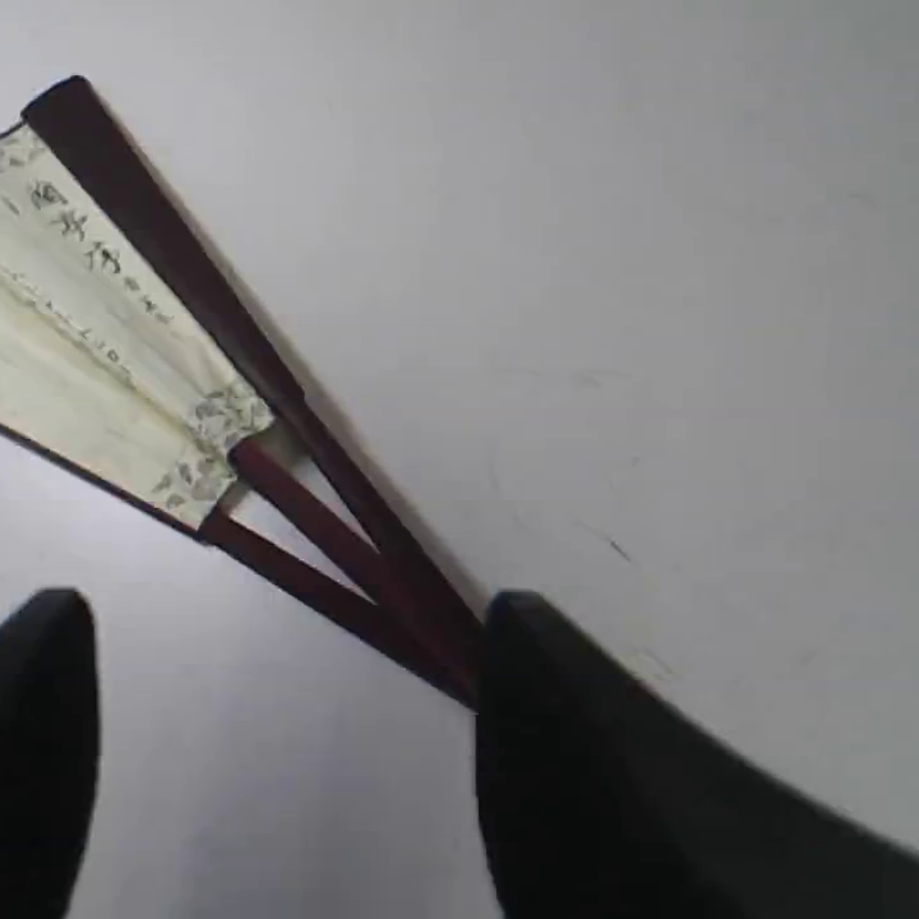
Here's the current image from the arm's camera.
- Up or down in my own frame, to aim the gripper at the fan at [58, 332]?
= down
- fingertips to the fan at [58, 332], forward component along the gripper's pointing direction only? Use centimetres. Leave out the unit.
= 31.4
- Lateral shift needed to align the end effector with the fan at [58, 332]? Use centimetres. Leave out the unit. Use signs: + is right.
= -8.5
